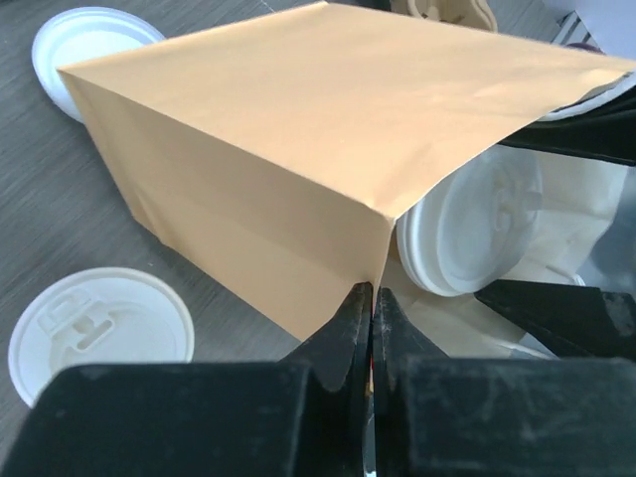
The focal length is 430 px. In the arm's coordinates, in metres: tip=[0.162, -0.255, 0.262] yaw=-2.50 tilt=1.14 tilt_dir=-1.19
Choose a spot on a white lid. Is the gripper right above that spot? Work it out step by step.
White lid: at (88, 32)
Going straight down, the gripper lands at: (229, 311)
Gap right in the picture ≈ -0.122 m
Gap up in the picture ≈ 0.202 m
Picture right, in the arm's axes = (cos(yaw), sin(yaw)) = (cos(-2.50), sin(-2.50)) = (-0.801, -0.598)
Picture up, in the arm's axes = (-sin(yaw), cos(yaw)) = (0.598, -0.801)
Move = gap right * picture right + gap up * picture up = -0.122 * (-0.801, -0.598) + 0.202 * (0.598, -0.801) = (0.219, -0.089) m
Goal = tip + move = (0.162, -0.255) + (0.219, -0.089) = (0.381, -0.344) m
Distance to move = sqrt(0.219^2 + (-0.089)^2) = 0.236 m
Lined up (within 0.02 m)? 0.236 >= 0.02, so no
